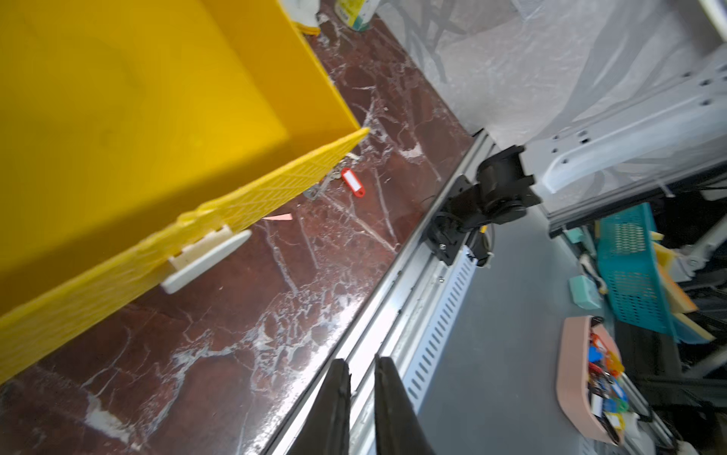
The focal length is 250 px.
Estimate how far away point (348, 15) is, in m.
0.501
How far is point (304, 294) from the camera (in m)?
0.301
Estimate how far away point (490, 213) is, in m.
0.404
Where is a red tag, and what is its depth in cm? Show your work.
Location: (349, 177)
Opposite edges: (343, 169), (363, 196)
Apparent size = √((363 − 343)² + (196 − 169)²) = 34 px
Real size ≈ 4.8 cm
Distance from the camera = focal length × real size ÷ apparent size = 250 × 4.8 ÷ 34 = 35.3 cm
